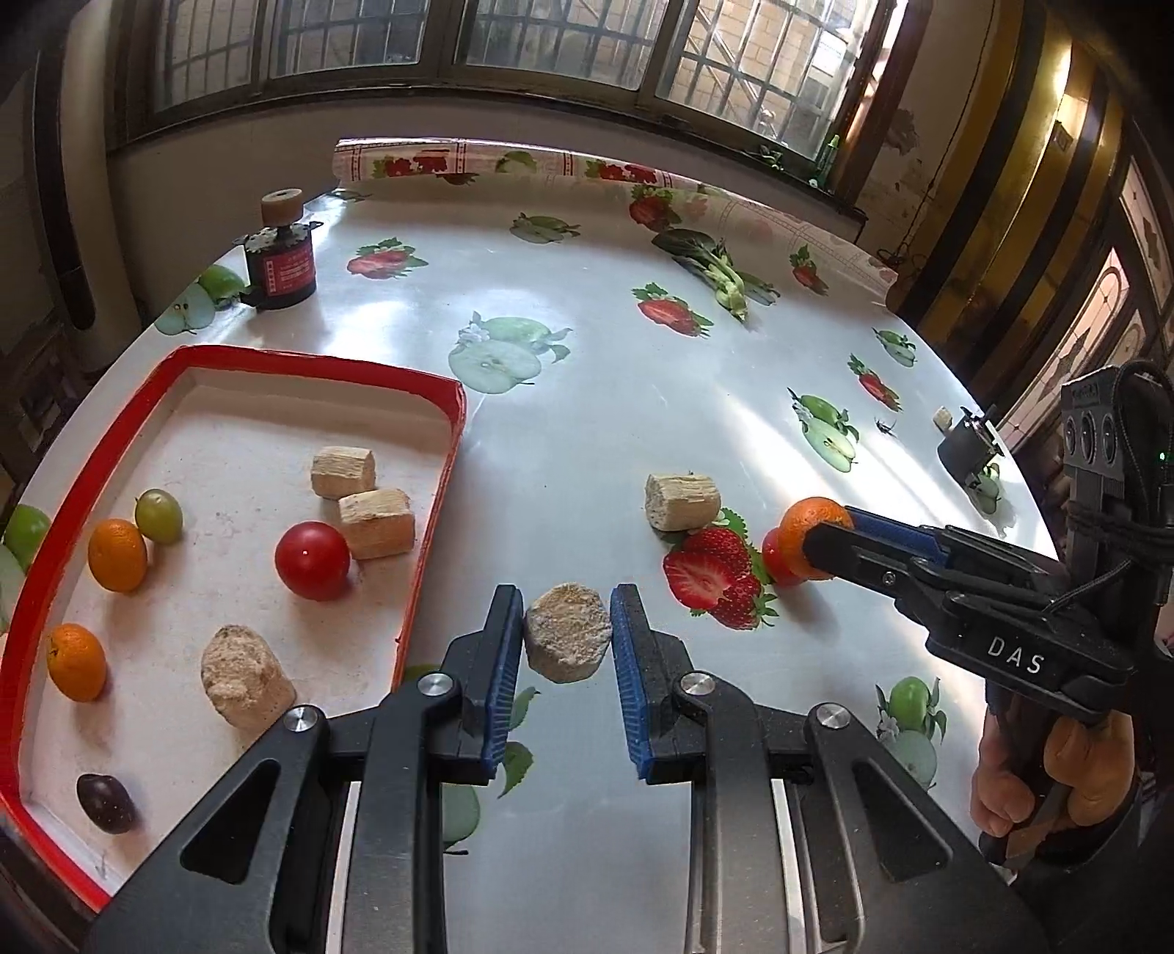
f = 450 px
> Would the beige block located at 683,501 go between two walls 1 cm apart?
No.
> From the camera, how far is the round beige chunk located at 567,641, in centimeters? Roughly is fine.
11 cm or so.
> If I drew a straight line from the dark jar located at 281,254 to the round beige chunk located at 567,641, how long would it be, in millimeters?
The distance is about 334 mm.
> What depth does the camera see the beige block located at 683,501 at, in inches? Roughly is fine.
The depth is 9 in.
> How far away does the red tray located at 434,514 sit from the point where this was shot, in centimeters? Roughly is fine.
Somewhere near 18 cm.
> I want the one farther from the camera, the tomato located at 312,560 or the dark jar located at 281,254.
The more distant is the dark jar.
